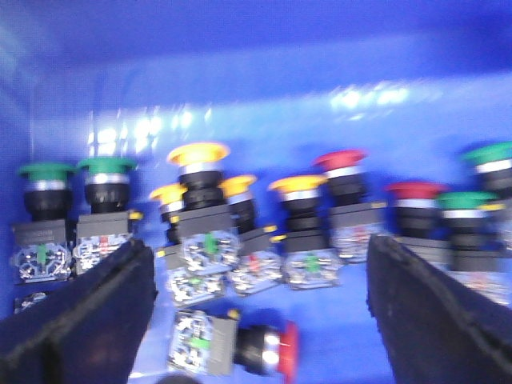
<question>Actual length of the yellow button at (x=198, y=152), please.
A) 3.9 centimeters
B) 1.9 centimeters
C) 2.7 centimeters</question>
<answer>A</answer>
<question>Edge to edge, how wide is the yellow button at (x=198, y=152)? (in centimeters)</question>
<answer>1.2 centimeters</answer>
